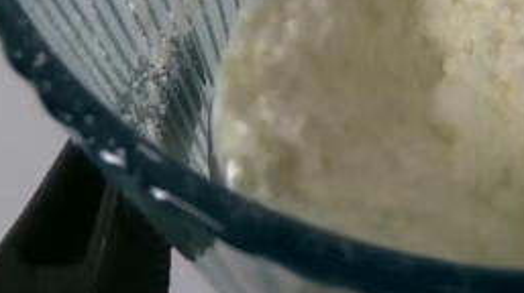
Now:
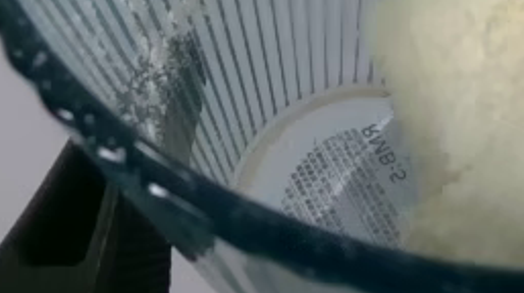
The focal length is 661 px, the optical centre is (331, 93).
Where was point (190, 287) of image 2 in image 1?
out of view
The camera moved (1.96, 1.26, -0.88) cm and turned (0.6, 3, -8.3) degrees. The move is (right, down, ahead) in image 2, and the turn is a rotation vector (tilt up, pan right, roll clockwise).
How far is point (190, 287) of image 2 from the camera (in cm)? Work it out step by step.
Match in image 1: out of view, so can't triangulate
Estimated depth ≈ 65.0 cm
